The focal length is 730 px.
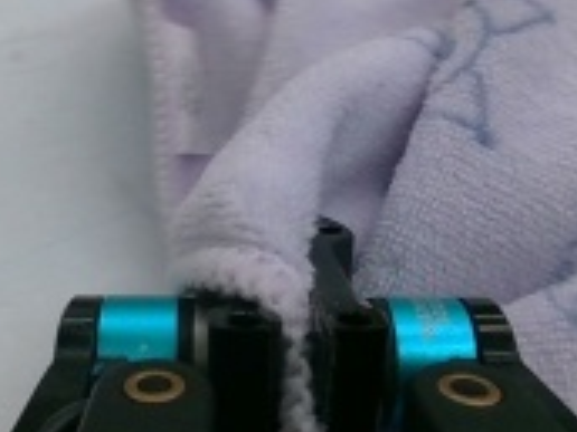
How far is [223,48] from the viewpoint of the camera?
165 mm

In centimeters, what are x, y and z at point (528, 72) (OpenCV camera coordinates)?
(4.2, -2.6, 13.7)

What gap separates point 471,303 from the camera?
0.088 metres

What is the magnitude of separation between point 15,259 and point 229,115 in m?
0.060

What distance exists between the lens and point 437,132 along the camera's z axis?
0.126 metres

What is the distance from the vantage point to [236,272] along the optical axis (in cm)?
9.1

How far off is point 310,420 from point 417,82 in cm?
7.3

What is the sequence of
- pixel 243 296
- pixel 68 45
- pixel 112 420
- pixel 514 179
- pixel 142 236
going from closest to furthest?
pixel 112 420 < pixel 243 296 < pixel 514 179 < pixel 142 236 < pixel 68 45

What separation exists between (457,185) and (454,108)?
0.017 m

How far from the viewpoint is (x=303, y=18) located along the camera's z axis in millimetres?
160

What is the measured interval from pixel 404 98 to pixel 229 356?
0.070 metres

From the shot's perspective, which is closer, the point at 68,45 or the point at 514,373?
the point at 514,373

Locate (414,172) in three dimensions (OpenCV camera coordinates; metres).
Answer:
(0.020, -0.007, 0.122)

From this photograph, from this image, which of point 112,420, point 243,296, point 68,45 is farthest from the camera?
point 68,45

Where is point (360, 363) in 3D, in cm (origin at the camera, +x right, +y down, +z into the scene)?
(0.8, 1.6, 8.2)

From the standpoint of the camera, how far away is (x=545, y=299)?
101 millimetres

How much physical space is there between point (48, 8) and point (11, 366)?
13.0 cm

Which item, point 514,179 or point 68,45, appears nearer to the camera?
point 514,179

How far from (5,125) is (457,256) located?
5.15 inches

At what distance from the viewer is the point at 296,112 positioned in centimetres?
12.0

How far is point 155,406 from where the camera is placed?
0.068 metres

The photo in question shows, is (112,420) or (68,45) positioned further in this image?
(68,45)

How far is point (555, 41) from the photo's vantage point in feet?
0.471
